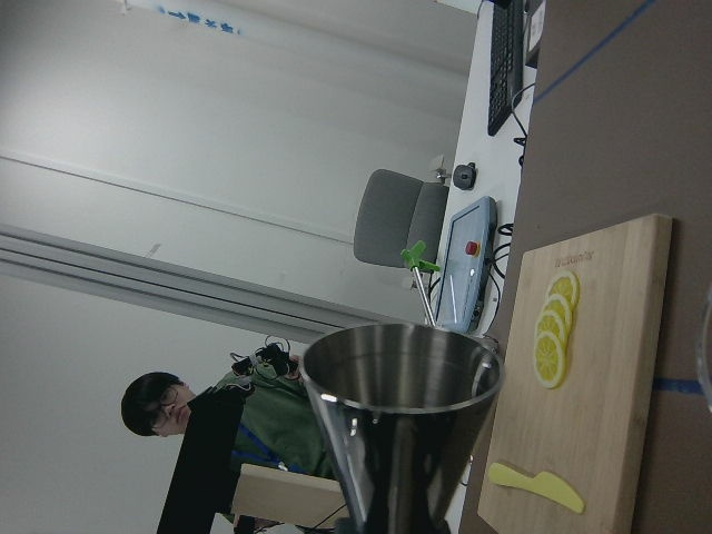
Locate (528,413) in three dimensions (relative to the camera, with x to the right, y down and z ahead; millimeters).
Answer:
(189, 157, 568)

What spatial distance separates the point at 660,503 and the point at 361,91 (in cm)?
270.5

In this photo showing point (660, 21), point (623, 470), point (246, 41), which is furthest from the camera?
point (246, 41)

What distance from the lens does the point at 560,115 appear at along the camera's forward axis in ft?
2.300

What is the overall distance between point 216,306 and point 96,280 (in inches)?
5.82

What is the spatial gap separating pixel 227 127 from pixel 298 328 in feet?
7.384

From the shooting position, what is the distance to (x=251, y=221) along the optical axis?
2630 mm

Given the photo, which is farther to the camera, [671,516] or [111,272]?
[111,272]

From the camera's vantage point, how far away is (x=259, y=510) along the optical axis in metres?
1.227

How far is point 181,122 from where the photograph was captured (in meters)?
2.648

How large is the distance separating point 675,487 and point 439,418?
0.333 m

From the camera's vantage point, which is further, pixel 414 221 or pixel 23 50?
pixel 23 50

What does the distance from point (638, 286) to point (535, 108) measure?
0.426 meters

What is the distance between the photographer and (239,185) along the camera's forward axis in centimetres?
264.7

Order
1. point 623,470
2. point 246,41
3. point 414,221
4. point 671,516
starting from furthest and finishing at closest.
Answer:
point 246,41 → point 414,221 → point 623,470 → point 671,516

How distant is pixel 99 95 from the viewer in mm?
2602

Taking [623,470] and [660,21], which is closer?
[623,470]

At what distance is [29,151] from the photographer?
2507 mm

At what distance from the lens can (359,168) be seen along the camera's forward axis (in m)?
2.768

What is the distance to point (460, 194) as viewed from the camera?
1391 millimetres

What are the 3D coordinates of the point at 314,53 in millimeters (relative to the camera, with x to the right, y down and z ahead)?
(-204, -1045, 2502)

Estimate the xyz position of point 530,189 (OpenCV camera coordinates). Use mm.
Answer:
(249, -115, 742)

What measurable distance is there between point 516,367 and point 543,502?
16.1 cm
